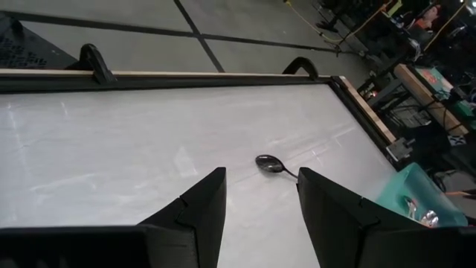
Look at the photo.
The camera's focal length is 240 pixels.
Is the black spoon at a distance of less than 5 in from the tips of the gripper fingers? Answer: no
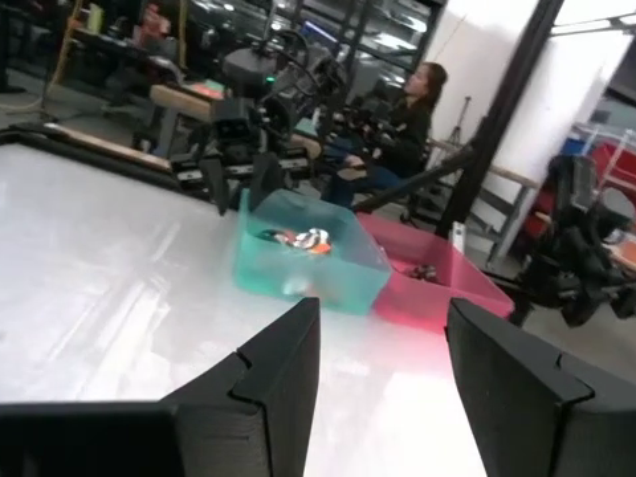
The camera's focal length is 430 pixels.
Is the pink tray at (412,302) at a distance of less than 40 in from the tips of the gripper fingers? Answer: yes
